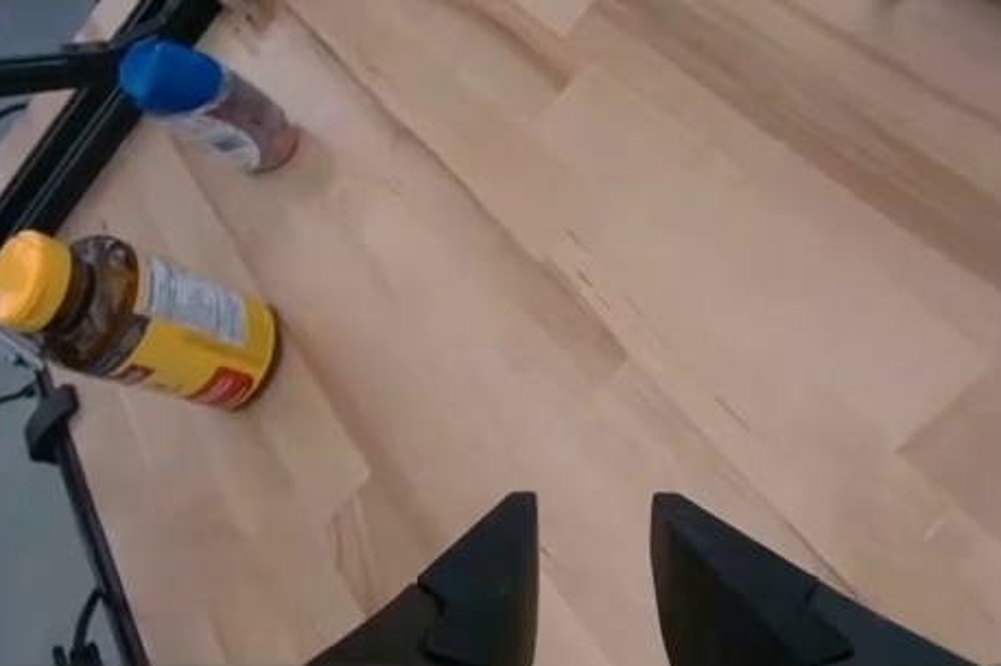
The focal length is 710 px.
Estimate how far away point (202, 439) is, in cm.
44.7
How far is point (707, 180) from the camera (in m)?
0.32
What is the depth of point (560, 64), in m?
0.38
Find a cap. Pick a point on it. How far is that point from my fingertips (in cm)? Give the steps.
Where the fingertips would meet: at (602, 517), depth ~ 10.9 cm
Cap: at (31, 269), depth ~ 32.4 cm
Ahead = object depth - fingertip depth = 32.4 - 10.9 = 21.5 cm
Right of the fingertips ~ -24.2 cm
Down from the fingertips ~ -7.7 cm
Straight-line distance = sqrt(ahead**2 + right**2 + down**2) = sqrt(21.5**2 + (-24.2)**2 + (-7.7)**2) = 33.3 cm
